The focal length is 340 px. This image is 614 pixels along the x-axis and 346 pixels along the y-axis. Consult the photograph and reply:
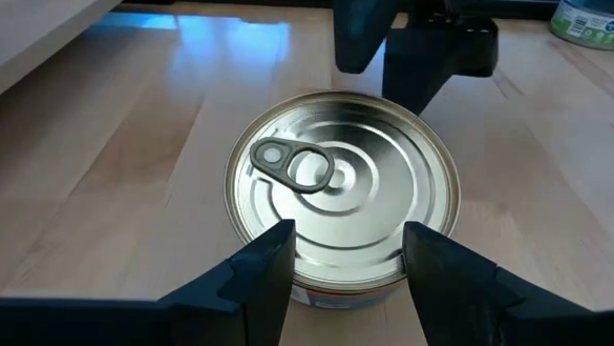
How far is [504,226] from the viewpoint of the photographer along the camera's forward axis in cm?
16.6

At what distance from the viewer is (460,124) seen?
0.226 metres

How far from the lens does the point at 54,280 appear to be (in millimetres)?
143

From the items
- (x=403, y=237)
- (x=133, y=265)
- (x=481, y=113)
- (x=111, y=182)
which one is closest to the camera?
(x=403, y=237)

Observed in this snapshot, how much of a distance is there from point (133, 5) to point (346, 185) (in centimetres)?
35.2

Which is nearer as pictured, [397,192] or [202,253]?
[397,192]

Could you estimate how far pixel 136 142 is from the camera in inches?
8.10

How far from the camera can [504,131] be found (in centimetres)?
22.1

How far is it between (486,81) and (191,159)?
0.231 m

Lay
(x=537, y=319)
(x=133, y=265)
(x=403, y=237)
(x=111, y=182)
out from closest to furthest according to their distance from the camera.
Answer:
(x=537, y=319)
(x=403, y=237)
(x=133, y=265)
(x=111, y=182)

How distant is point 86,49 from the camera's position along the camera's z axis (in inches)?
11.29

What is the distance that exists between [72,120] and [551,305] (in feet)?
0.846

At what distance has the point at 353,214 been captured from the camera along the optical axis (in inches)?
4.51

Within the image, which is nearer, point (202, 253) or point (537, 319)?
point (537, 319)

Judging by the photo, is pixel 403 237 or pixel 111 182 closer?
pixel 403 237

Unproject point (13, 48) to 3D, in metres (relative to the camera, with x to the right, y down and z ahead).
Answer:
(-0.163, -0.069, 0.194)

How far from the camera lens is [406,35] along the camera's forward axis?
189 mm

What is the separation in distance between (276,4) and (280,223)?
34.2cm

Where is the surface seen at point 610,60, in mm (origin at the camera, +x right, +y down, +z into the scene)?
(278, -103, 300)

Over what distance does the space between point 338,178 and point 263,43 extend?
0.720 feet

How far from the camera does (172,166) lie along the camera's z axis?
19.2 centimetres

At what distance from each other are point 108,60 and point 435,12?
9.66 inches

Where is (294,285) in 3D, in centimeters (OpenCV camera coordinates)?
(-0.4, 3.3, 10.0)
